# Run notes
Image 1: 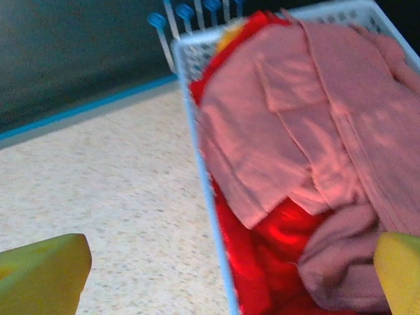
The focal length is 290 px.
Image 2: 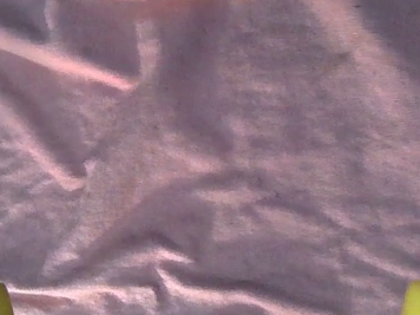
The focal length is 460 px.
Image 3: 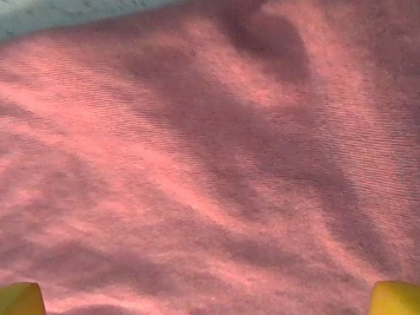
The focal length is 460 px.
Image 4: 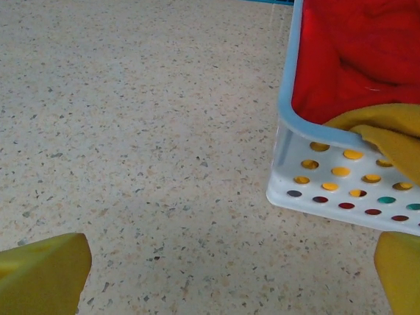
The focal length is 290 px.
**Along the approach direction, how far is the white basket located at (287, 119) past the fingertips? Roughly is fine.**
41 mm

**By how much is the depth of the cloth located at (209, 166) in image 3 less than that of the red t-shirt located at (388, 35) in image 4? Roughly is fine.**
34 mm

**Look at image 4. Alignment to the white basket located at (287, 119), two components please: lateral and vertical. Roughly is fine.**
right by 23 mm and up by 28 mm

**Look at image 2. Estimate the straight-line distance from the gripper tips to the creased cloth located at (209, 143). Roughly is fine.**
136 mm

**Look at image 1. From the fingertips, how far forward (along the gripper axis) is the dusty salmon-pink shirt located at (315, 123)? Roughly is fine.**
161 mm

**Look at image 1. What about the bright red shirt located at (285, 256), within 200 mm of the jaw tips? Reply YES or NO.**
YES

